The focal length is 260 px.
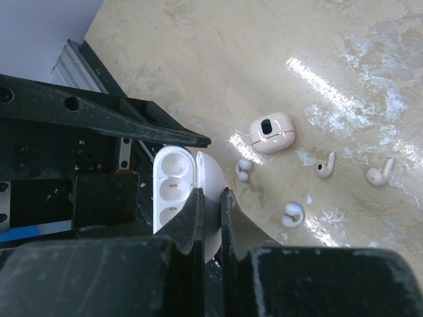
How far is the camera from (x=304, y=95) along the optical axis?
30.8cm

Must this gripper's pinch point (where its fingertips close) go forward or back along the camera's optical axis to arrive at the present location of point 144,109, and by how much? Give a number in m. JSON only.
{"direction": "forward", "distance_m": 0.044}

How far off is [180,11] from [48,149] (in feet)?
1.182

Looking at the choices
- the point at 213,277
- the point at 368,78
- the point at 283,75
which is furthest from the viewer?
the point at 213,277

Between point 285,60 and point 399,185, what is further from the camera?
point 285,60

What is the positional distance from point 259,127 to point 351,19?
0.515 feet

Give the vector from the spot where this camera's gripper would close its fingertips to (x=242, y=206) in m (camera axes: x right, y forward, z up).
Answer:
(0.035, 0.191, -0.039)

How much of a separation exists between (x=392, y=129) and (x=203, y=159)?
22.0 centimetres

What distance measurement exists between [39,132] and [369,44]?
31.5 centimetres

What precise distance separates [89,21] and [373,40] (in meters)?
0.585

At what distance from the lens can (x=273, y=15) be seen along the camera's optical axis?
1.106 ft

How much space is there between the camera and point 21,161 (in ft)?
0.502

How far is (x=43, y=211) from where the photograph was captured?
0.178 m

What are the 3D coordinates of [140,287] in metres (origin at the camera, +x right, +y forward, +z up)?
(-0.009, 0.030, -0.015)

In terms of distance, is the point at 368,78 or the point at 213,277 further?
the point at 213,277

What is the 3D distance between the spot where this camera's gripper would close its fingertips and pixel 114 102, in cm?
9.9

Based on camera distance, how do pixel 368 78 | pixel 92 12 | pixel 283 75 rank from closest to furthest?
1. pixel 368 78
2. pixel 283 75
3. pixel 92 12

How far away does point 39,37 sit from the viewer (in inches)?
22.11

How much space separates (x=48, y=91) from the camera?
14.0cm

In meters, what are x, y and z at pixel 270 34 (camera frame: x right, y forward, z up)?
(0.070, 0.337, 0.167)

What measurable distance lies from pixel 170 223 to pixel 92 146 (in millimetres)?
124

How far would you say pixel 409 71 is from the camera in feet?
0.833

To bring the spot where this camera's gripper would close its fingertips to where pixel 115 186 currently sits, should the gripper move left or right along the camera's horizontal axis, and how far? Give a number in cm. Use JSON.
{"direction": "left", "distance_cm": 7.6}

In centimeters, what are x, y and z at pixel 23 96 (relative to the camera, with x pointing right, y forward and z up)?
(-10.2, 13.6, 3.5)

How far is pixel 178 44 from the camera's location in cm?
42.3

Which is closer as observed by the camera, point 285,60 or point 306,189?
point 306,189

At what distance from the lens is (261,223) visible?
0.325 meters
